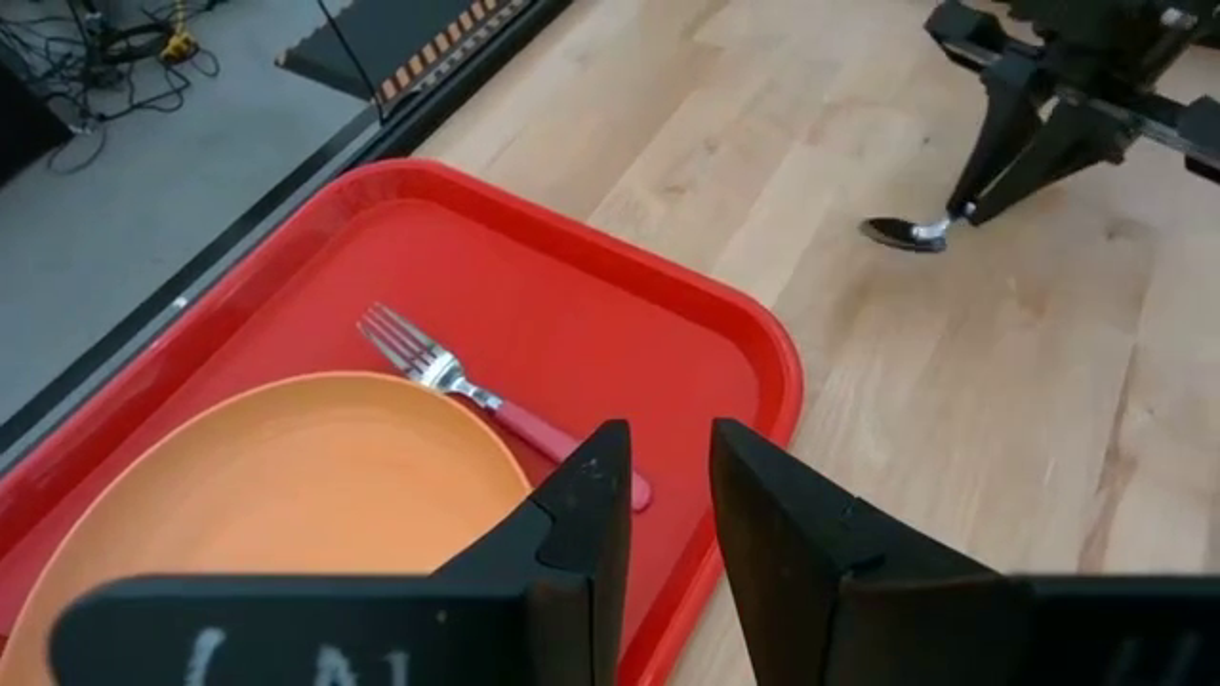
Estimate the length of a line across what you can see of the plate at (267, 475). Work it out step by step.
Real span ≈ 23.4 cm
Edges: (40, 569), (496, 433)
Span in pixels = √((496 − 40)² + (569 − 433)²) = 476 px
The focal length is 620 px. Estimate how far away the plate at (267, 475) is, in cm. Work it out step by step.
Depth = focal length × real span / span in pixels = 620 × 23.4 / 476 = 30.5 cm
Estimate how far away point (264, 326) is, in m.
0.409
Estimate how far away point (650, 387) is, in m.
0.364
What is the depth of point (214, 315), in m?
0.401
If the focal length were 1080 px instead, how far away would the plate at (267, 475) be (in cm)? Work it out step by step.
Depth = focal length × real span / span in pixels = 1080 × 23.4 / 476 = 53.1 cm
